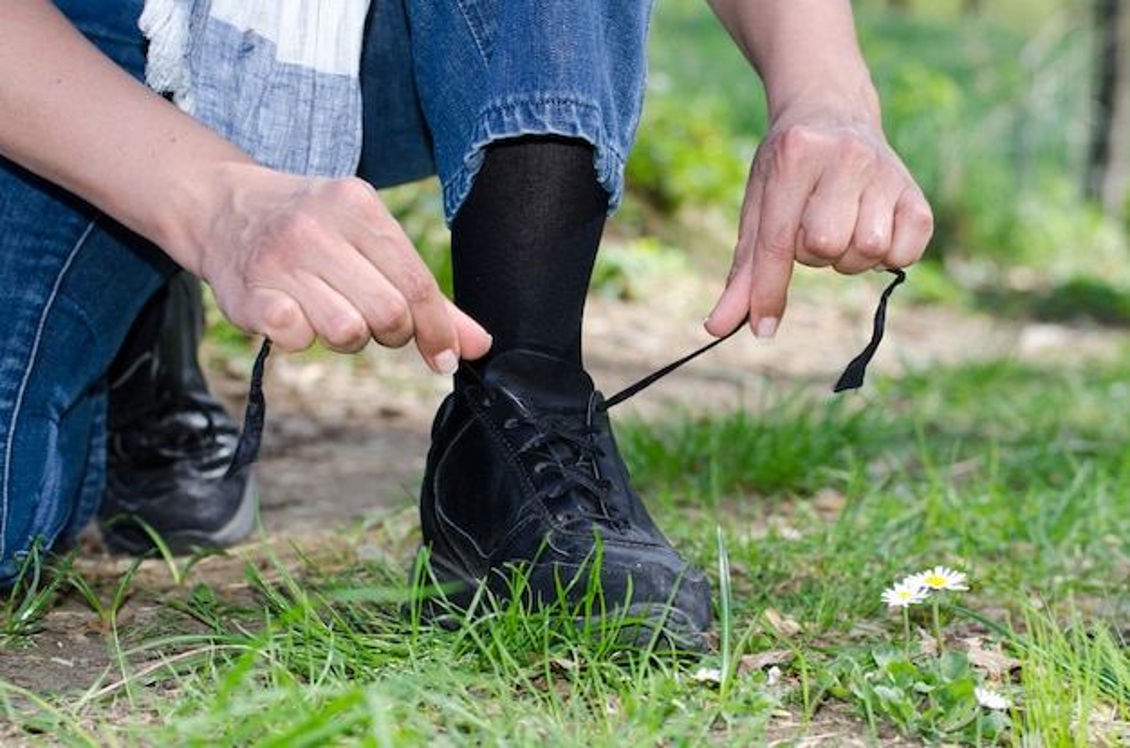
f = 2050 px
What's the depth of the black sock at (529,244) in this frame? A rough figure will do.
That's 104 cm.
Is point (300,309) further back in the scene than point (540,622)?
No.
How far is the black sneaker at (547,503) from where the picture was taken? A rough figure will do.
The depth is 104 cm.
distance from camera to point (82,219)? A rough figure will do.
114 cm or so.
